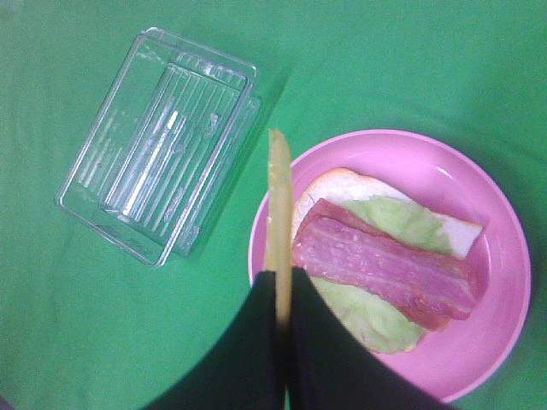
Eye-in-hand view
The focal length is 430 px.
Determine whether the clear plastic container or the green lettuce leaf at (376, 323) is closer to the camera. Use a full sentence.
Depth-wise, of the clear plastic container and the green lettuce leaf at (376, 323), the nearer is the green lettuce leaf.
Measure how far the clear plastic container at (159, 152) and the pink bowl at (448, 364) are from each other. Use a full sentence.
Taking depth into account, the clear plastic container at (159, 152) and the pink bowl at (448, 364) are 31.7 cm apart.
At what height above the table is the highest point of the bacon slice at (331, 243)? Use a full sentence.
Measured up from the table, the highest point of the bacon slice at (331, 243) is at 3.6 cm.
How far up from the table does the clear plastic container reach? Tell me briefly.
The clear plastic container rises 4.7 cm from the table.
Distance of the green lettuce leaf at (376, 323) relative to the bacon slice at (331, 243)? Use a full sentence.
In the real scene, the bacon slice at (331, 243) and the green lettuce leaf at (376, 323) are separated by 6.8 cm, point to point.
